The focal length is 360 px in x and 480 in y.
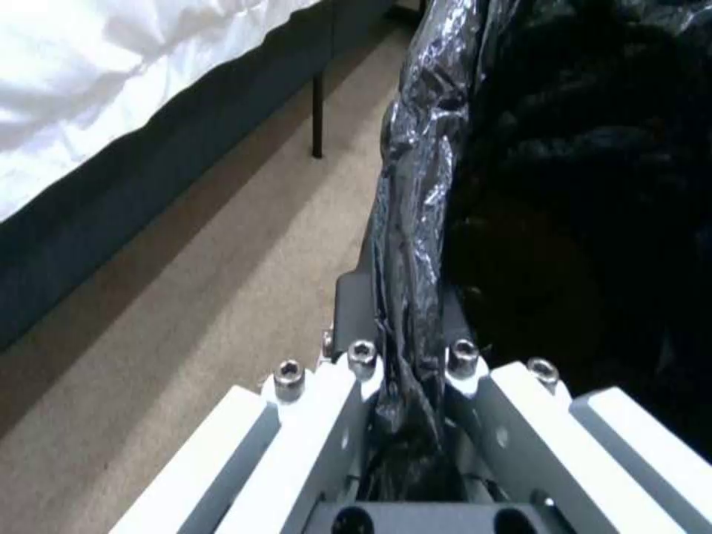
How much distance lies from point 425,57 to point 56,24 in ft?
1.029

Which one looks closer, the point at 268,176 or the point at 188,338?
the point at 188,338

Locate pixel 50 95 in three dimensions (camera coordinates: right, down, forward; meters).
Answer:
(-0.241, -0.101, 0.284)

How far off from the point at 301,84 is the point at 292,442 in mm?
734

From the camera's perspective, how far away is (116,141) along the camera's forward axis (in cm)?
37.5

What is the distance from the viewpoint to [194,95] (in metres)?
0.459

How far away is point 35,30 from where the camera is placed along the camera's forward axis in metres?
0.265

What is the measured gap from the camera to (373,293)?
0.339 feet

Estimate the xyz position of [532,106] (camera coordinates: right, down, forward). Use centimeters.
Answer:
(8.7, -5.9, 17.7)

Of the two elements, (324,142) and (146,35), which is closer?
(146,35)

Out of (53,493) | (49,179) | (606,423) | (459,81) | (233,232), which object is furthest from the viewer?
(233,232)

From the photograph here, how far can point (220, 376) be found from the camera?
56.9 centimetres

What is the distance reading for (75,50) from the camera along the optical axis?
29.1 centimetres

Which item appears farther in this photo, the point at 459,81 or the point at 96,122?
the point at 96,122

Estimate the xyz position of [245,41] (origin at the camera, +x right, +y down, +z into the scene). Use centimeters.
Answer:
(-14.4, -22.2, 47.4)

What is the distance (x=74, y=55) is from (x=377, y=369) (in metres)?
0.341

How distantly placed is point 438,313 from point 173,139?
0.454m

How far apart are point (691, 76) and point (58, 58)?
15.88 inches

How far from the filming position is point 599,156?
0.188 m

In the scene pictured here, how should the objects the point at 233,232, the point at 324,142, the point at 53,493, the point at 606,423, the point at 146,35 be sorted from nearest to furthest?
1. the point at 606,423
2. the point at 146,35
3. the point at 53,493
4. the point at 233,232
5. the point at 324,142

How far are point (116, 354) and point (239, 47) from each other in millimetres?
404

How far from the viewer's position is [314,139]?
3.077 ft

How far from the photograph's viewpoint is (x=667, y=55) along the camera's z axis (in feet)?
0.507
